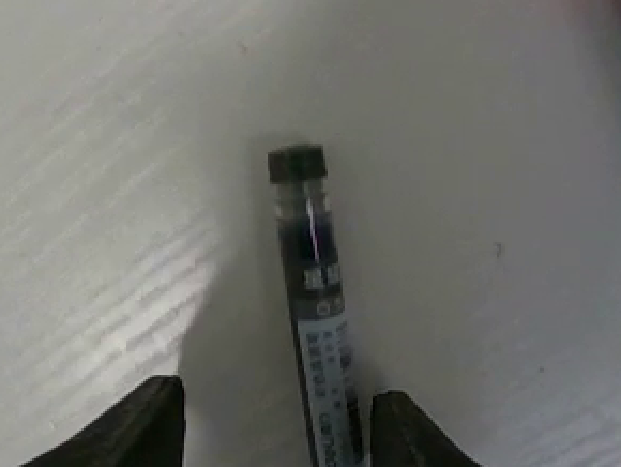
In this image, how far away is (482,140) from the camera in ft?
0.452

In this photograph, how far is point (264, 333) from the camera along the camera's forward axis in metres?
0.149

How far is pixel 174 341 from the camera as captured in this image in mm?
151

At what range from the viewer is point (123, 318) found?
5.97 inches

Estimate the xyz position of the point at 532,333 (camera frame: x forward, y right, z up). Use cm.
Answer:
(14.4, 3.8, -1.7)

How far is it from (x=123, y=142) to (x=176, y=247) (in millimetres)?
20

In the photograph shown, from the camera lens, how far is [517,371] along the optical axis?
0.477ft

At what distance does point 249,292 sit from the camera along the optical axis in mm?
148

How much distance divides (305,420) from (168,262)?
0.124 ft

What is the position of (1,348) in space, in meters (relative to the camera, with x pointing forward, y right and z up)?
(0.156, -0.058, -0.021)

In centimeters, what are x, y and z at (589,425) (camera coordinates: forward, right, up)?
(14.6, 4.9, -3.4)

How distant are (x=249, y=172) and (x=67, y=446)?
56 millimetres

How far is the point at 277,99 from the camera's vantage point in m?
0.140

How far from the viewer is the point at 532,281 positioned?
0.465 feet

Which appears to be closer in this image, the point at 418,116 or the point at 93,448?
the point at 93,448

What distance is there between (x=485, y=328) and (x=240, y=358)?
0.143ft

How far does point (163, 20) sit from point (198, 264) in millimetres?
41

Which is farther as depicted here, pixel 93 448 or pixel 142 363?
pixel 142 363

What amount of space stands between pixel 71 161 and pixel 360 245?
52 millimetres

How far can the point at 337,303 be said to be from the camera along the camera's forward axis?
142 mm
